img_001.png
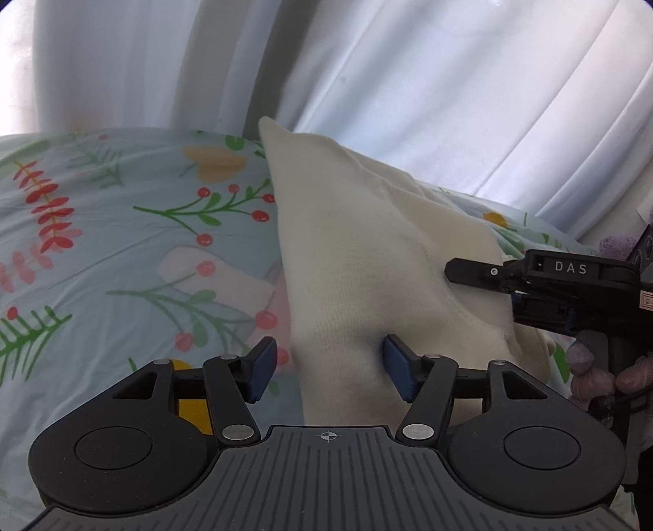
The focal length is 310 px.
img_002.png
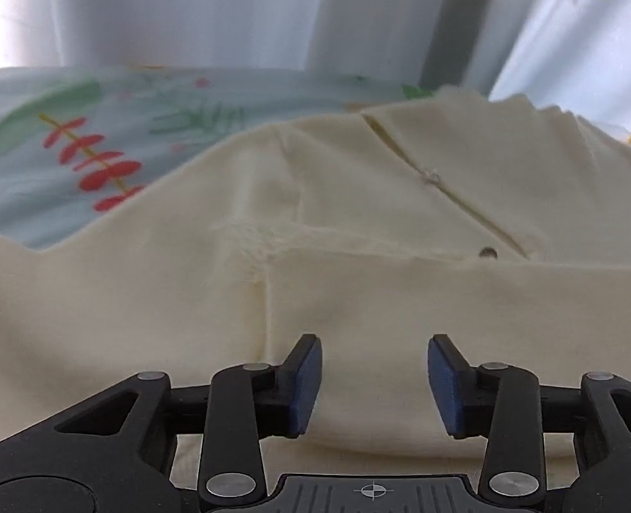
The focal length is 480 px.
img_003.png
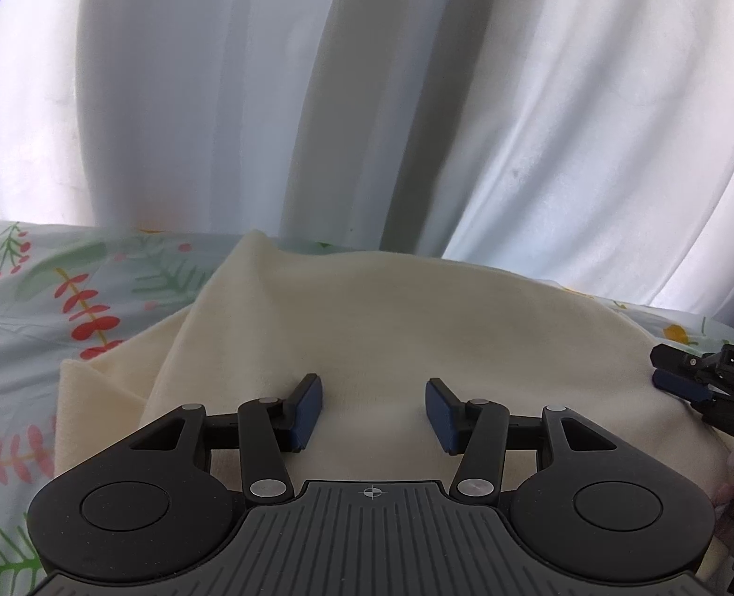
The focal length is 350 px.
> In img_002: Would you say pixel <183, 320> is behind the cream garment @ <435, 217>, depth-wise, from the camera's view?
No
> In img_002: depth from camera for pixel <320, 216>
~8.6 in
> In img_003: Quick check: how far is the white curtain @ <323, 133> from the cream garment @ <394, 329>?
~5.5 in
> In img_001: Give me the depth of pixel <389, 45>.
~10.2 in
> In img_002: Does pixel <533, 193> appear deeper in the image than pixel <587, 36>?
No
